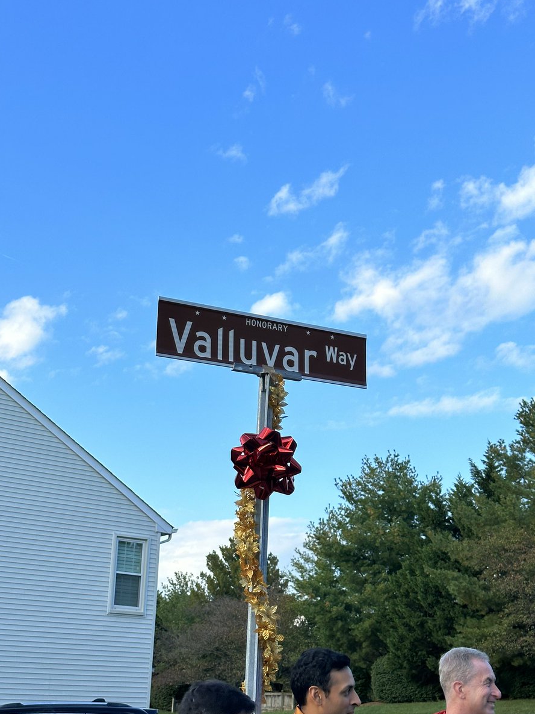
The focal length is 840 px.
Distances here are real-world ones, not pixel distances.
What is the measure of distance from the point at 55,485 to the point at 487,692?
16558mm

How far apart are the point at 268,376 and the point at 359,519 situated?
39.6m

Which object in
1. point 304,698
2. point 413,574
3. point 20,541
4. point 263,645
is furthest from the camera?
point 413,574

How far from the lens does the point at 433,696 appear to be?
114 ft

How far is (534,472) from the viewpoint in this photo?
1283 inches

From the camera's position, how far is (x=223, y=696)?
8.76 feet

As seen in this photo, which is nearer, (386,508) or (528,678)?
(528,678)

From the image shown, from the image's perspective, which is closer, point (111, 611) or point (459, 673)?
point (459, 673)

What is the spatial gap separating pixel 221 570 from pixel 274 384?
54369 mm

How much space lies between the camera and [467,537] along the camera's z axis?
37.4 meters

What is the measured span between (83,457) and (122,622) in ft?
12.8

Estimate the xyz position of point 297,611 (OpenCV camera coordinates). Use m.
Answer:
(1.60, 13.49, 44.43)

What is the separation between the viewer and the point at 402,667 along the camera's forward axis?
36374 mm

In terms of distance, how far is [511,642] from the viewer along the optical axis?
96.2ft

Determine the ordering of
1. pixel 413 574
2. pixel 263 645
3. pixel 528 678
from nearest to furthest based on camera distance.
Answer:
pixel 263 645 < pixel 528 678 < pixel 413 574

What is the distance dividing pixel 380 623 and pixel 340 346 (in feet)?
117

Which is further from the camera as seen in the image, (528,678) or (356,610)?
(356,610)

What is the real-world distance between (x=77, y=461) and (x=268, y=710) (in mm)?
26081

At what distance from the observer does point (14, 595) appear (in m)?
18.2

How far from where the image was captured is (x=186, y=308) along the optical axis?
616 centimetres

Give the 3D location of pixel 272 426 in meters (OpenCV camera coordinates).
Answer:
(0.04, 0.53, 6.39)

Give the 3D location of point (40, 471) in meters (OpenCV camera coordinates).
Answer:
(-5.22, 2.62, 19.19)

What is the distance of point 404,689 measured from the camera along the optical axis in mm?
35876
